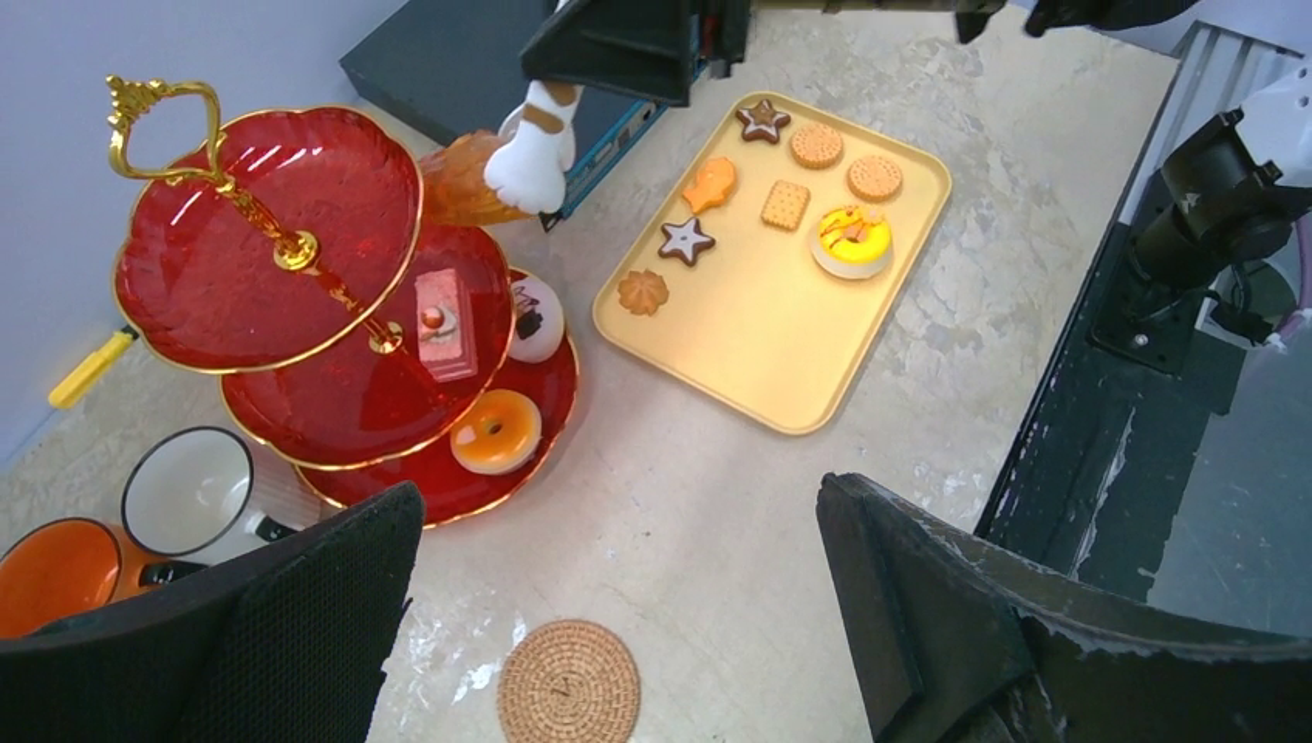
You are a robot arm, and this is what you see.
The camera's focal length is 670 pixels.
Which half of the frame is the worse place to drop a tool that must not touch the orange mug near <45, 575>, left or right?
left
If this photo were mirrored by mistake, on which side of the orange mug near <45, 575> would the brown-and-white pastry near <526, 155> appear, left or right?
left
If the image is turned a quarter turn clockwise, does the white pastry near <534, 318> end up lower or higher than the white mug near <186, 486>?
lower
